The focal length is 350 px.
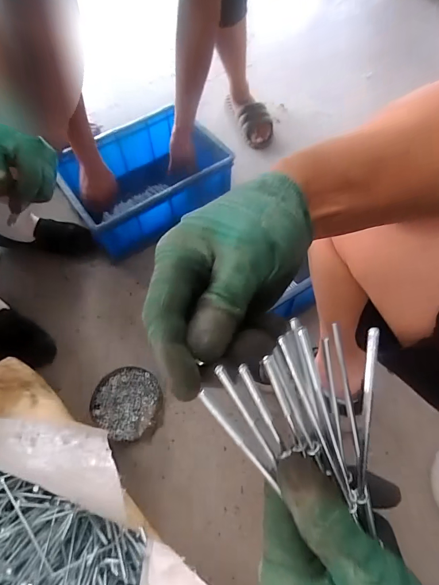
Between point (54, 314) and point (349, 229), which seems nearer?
point (349, 229)

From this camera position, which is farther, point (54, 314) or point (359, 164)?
point (54, 314)

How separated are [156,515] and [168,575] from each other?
0.147 m

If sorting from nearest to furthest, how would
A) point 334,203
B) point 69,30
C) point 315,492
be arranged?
point 315,492 < point 334,203 < point 69,30

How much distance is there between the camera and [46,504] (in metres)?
0.521

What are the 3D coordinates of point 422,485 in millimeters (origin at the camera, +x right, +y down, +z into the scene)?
(388, 369, 676)

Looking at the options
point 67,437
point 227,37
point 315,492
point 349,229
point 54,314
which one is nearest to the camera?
point 315,492

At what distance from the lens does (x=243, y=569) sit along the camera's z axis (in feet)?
1.916

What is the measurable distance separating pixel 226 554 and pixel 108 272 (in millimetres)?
656

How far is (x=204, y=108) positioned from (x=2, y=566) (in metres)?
1.501

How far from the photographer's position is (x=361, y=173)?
0.261 m

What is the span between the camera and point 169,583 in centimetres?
47.3

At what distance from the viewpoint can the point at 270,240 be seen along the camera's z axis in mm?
198

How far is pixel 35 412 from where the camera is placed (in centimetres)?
62.2

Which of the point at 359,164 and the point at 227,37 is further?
the point at 227,37

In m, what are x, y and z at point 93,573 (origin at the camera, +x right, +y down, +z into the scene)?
(-0.175, 0.392, 0.493)

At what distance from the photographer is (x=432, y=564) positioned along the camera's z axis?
610 millimetres

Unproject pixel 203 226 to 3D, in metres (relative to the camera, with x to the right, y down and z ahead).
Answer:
(-0.009, -0.038, 0.204)

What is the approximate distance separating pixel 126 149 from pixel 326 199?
34.85 inches

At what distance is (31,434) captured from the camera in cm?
57.7

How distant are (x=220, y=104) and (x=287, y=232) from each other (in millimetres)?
1438

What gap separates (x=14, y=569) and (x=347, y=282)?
2.015 ft

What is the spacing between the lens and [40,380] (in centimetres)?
70.6
